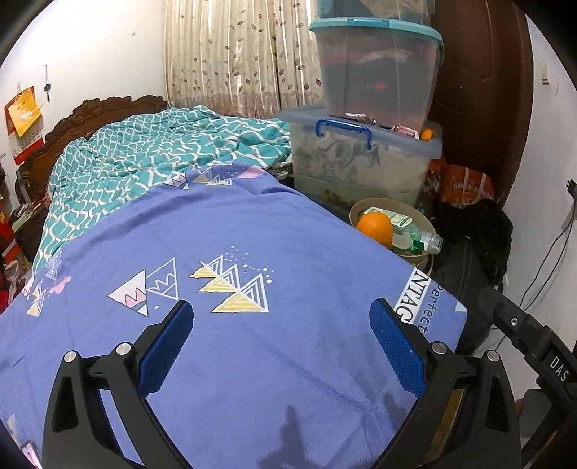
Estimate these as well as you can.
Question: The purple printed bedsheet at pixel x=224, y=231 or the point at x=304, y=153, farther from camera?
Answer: point at x=304, y=153

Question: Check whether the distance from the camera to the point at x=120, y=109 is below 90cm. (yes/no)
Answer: No

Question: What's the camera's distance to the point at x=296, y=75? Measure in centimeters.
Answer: 105.5

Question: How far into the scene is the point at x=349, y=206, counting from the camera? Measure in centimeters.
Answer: 63.6

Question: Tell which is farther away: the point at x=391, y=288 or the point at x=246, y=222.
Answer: point at x=246, y=222

